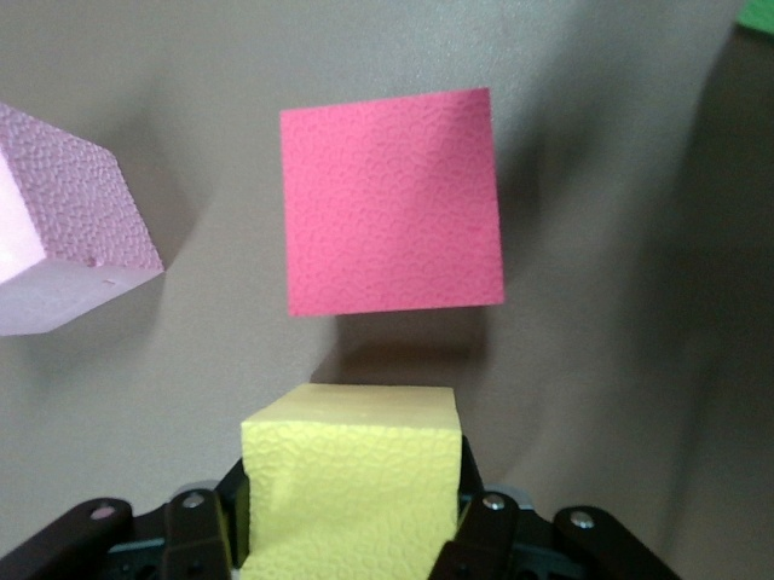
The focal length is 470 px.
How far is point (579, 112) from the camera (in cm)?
18.1
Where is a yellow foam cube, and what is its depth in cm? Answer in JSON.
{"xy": [353, 464], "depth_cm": 12.1}
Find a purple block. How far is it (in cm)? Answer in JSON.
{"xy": [76, 247], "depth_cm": 15.6}
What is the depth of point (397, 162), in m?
0.130
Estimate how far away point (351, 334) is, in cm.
19.0
